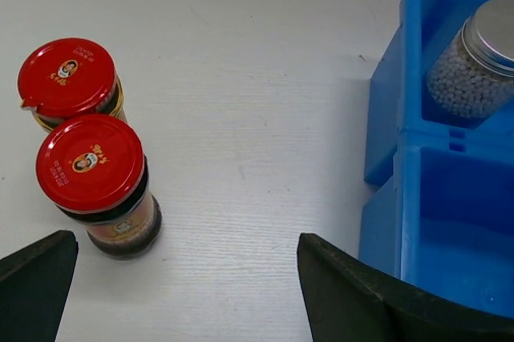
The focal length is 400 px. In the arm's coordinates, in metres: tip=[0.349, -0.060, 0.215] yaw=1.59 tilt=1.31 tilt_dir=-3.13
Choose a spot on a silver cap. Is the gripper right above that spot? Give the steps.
Silver cap: at (496, 35)
Going straight down, the gripper lands at: (187, 316)
Offset right in the image ≈ 0.195 m
Offset up in the image ≈ 0.153 m
Image right, in the arm's axes = (cos(yaw), sin(yaw)) = (cos(1.59), sin(1.59)) = (-0.019, 1.000)
Image up, in the arm's axes = (-sin(yaw), cos(yaw)) = (-1.000, -0.019)
Move = offset right × image right + offset up × image up = 0.195 × (-0.019, 1.000) + 0.153 × (-1.000, -0.019) = (-0.157, 0.192) m
Goal = tip + move = (0.349, -0.060) + (-0.157, 0.192) = (0.192, 0.132) m
Distance to move = √((-0.157)² + 0.192²) = 0.248 m
Lined up (within 0.02 m)? 0.248 ≥ 0.02, so no
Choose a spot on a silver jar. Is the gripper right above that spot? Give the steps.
Silver jar: at (483, 68)
Going straight down, the gripper lands at: (187, 316)
Offset right in the image ≈ 0.192 m
Offset up in the image ≈ 0.139 m
Image right, in the arm's axes = (cos(yaw), sin(yaw)) = (cos(1.59), sin(1.59)) = (-0.019, 1.000)
Image up, in the arm's axes = (-sin(yaw), cos(yaw)) = (-1.000, -0.019)
Move = offset right × image right + offset up × image up = 0.192 × (-0.019, 1.000) + 0.139 × (-1.000, -0.019) = (-0.143, 0.189) m
Goal = tip + move = (0.349, -0.060) + (-0.143, 0.189) = (0.206, 0.129) m
Distance to move = √((-0.143)² + 0.189²) = 0.237 m
Lined up (within 0.02 m)? 0.237 ≥ 0.02, so no
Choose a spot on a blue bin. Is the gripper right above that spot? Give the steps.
Blue bin: at (435, 7)
Going straight down, the gripper lands at: (187, 316)
Offset right in the image ≈ 0.206 m
Offset up in the image ≈ 0.241 m
Image right, in the arm's axes = (cos(yaw), sin(yaw)) = (cos(1.59), sin(1.59)) = (-0.019, 1.000)
Image up, in the arm's axes = (-sin(yaw), cos(yaw)) = (-1.000, -0.019)
Move = offset right × image right + offset up × image up = 0.206 × (-0.019, 1.000) + 0.241 × (-1.000, -0.019) = (-0.245, 0.201) m
Goal = tip + move = (0.349, -0.060) + (-0.245, 0.201) = (0.104, 0.141) m
Distance to move = √((-0.245)² + 0.201²) = 0.317 m
Lined up (within 0.02 m)? 0.317 ≥ 0.02, so no
